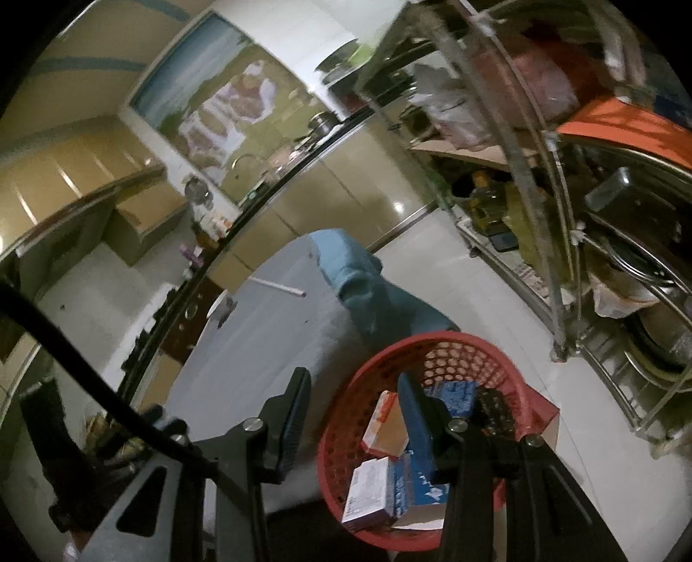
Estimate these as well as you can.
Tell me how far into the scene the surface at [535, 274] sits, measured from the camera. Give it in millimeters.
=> Roughly 599 millimeters.
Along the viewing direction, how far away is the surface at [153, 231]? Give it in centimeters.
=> Roughly 145.9 centimeters.
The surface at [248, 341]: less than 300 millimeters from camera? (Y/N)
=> N.
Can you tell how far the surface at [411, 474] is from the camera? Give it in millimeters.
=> Roughly 214 millimeters.
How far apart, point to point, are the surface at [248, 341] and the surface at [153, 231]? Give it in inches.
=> Roughly 63.4 inches.
